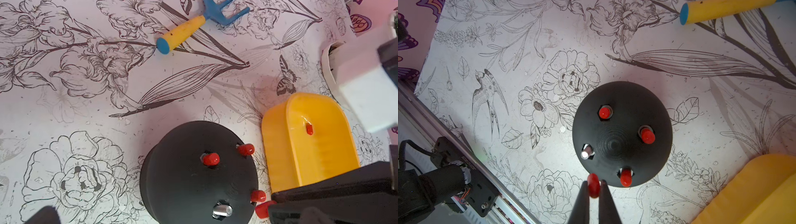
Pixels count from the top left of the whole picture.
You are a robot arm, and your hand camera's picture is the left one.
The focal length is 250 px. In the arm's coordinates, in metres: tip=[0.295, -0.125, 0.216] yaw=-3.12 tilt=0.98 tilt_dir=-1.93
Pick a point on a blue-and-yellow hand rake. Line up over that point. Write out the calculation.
Blue-and-yellow hand rake: at (202, 20)
Going straight down, the gripper lands at: (86, 207)
Offset right in the picture ≈ 0.142 m
Offset up in the picture ≈ 0.259 m
Picture right, in the arm's axes = (cos(yaw), sin(yaw)) = (cos(-3.12), sin(-3.12)) = (-1.000, -0.022)
Picture up, in the arm's axes = (-sin(yaw), cos(yaw)) = (0.022, -1.000)
Move = offset right × picture right + offset up × picture up = 0.142 × (-1.000, -0.022) + 0.259 × (0.022, -1.000) = (-0.136, -0.262) m
New position = tip + move = (0.295, -0.125) + (-0.136, -0.262) = (0.159, -0.387) m
Distance to move = √((-0.136)² + (-0.262)²) = 0.295 m
Lined up already (within 0.02 m)? 0.295 ≥ 0.02, so no
